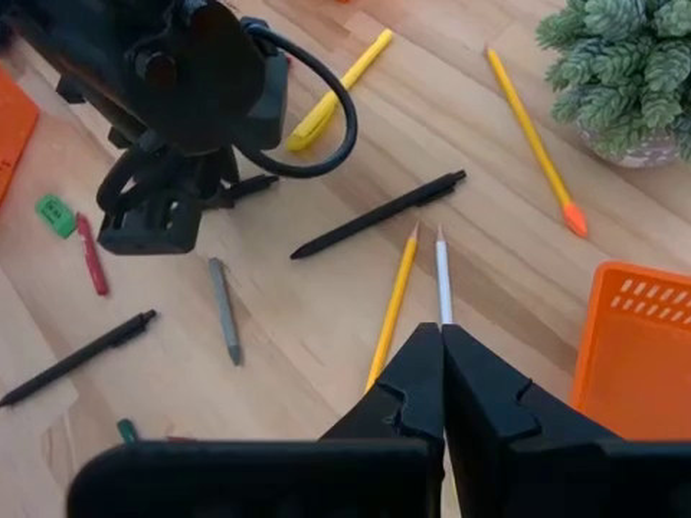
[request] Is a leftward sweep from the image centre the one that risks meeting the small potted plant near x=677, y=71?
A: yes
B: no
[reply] B
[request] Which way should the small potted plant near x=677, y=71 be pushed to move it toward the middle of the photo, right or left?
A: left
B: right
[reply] A
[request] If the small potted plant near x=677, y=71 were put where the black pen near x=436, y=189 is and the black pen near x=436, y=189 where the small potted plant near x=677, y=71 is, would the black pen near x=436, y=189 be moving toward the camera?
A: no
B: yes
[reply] B
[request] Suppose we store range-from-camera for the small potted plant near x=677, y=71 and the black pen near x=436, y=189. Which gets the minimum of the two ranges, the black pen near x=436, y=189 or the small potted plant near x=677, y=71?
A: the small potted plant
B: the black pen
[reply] A
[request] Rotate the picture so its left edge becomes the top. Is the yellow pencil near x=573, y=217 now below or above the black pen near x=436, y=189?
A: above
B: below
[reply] B
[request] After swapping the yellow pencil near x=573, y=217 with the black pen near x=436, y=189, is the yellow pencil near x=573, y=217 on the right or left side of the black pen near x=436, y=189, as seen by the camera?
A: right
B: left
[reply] B
